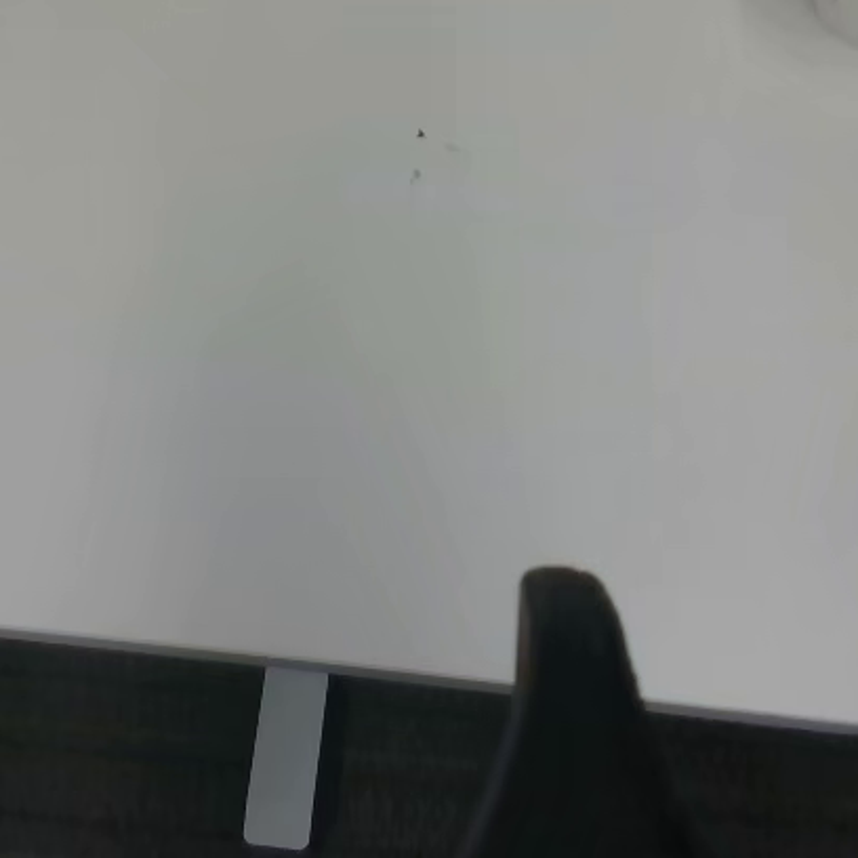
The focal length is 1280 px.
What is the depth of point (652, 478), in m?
0.511
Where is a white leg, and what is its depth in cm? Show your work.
Pixel: (280, 806)
Endpoints: (254, 755), (317, 762)
Span in the image = √((317 − 254)² + (762 − 755)²) = 63 px
True span ≈ 6.3 cm
Distance from the camera = focal length × true span / span in the image = 1280 × 6.3 / 63 = 128.0 cm
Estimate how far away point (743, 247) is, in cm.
55.5
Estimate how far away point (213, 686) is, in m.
1.337
